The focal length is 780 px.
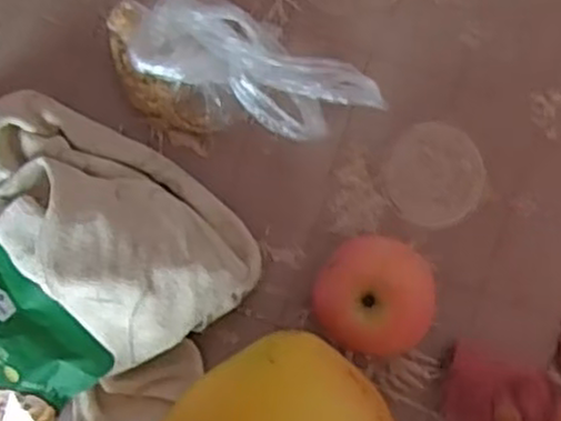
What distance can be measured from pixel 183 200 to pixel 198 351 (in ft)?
0.314

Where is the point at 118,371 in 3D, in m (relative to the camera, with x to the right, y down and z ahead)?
(-0.098, 0.098, 0.481)

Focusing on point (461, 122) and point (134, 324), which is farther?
point (461, 122)

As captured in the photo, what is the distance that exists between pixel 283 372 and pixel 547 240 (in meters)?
0.216

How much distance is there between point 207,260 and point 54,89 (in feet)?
0.525

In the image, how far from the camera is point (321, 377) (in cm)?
40.1

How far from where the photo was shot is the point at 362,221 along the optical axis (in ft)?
1.701

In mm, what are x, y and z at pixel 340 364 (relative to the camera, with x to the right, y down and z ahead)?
(32, 82, 413)

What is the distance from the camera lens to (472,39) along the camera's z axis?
0.526m

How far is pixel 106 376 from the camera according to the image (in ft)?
1.582

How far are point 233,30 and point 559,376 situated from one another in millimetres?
299

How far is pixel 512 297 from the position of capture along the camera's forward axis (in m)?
0.507

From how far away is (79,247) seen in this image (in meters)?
0.448

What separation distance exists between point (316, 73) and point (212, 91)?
6.7 centimetres

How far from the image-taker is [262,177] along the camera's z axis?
1.691 feet

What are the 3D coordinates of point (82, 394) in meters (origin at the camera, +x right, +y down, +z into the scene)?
(-0.125, 0.117, 0.502)

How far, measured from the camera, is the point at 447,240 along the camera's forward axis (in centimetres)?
51.2

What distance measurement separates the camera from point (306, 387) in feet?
1.292

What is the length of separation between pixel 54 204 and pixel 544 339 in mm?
317

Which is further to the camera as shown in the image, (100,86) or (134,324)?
(100,86)
